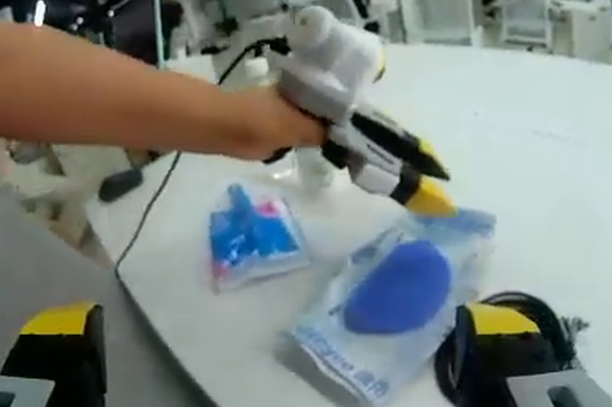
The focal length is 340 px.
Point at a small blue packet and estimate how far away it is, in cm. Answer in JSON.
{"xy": [257, 242], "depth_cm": 33.5}
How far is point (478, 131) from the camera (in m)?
0.481
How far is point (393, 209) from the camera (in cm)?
37.9
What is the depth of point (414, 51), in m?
1.060
